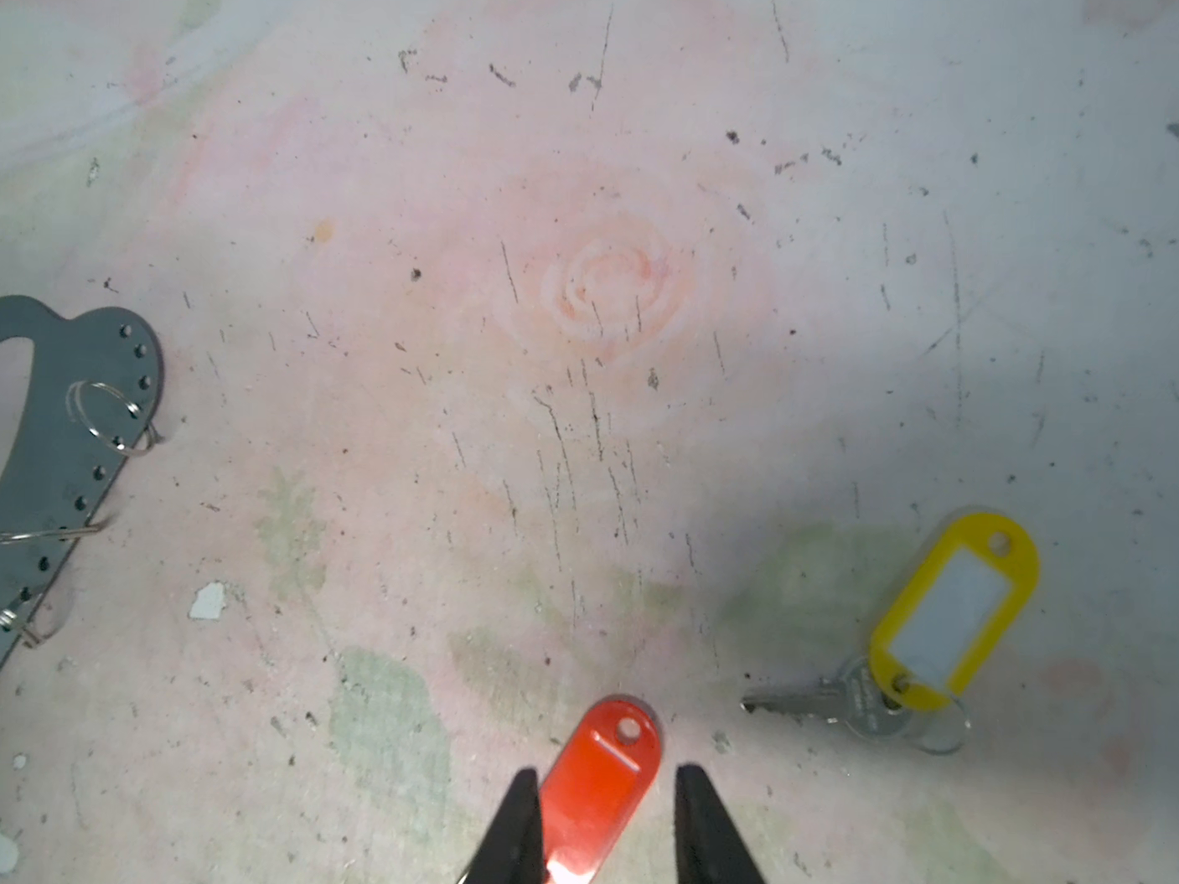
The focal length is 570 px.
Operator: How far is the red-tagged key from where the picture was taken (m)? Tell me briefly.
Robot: About 0.143 m.
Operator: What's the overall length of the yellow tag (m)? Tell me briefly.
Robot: 0.049 m end to end.
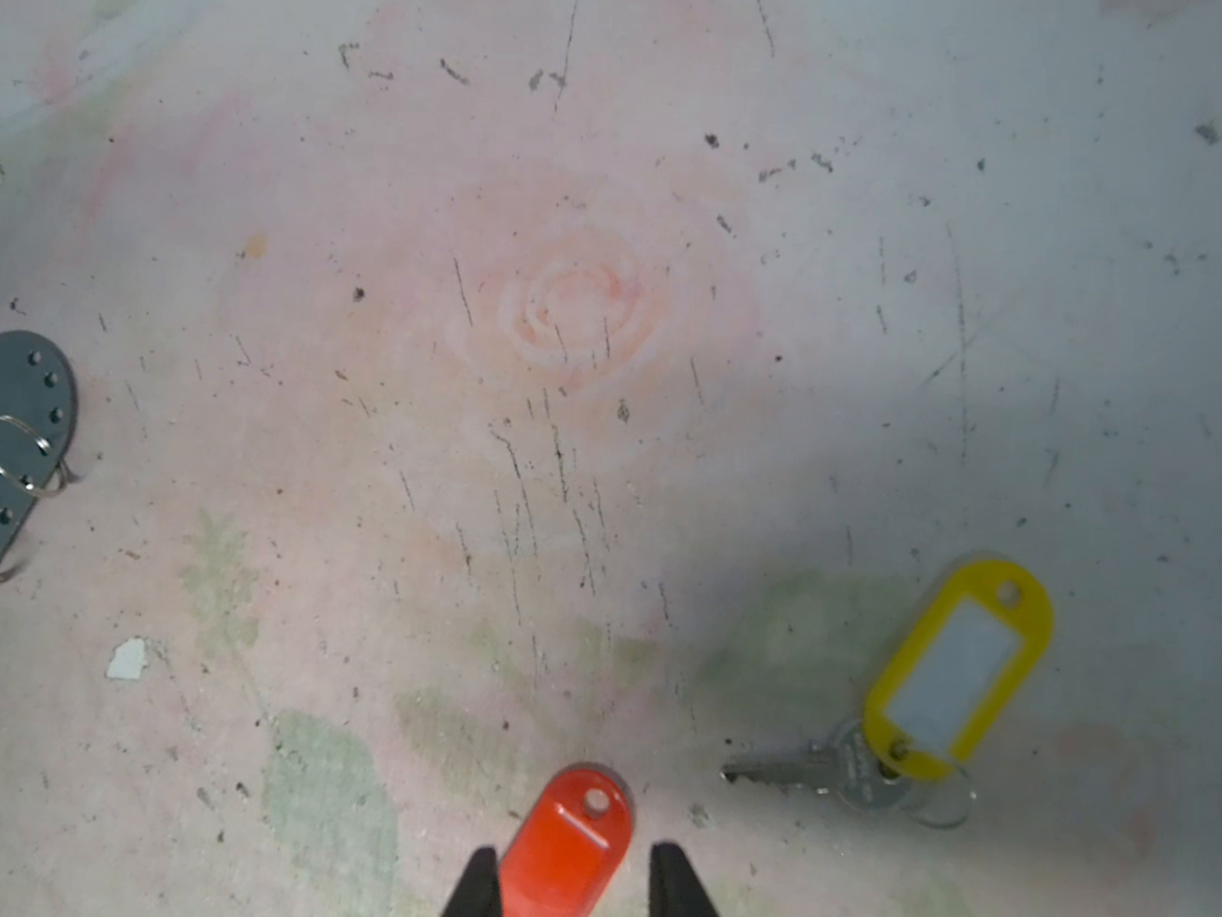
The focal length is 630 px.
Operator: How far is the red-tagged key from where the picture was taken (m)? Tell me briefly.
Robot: About 0.143 m.
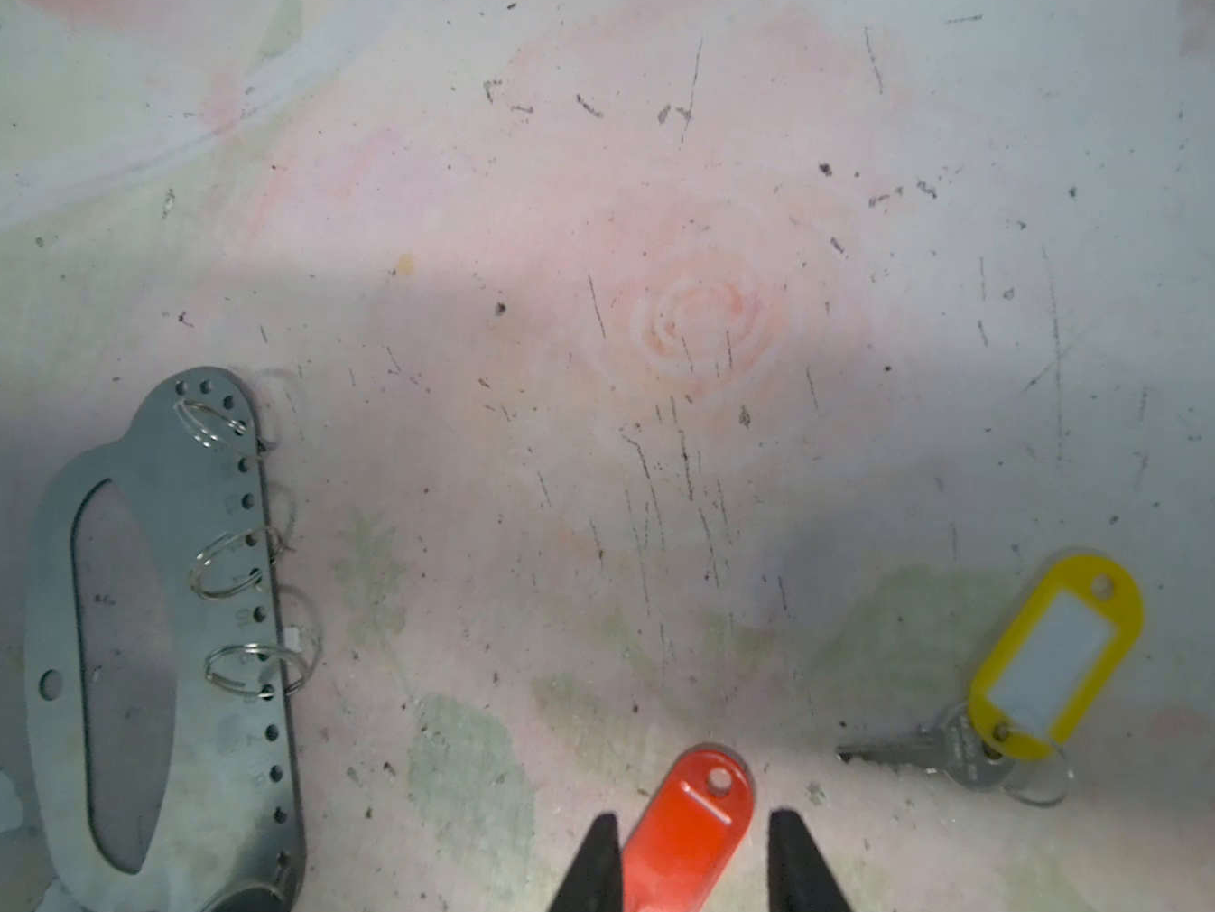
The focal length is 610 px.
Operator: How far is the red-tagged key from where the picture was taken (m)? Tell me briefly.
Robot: About 0.148 m.
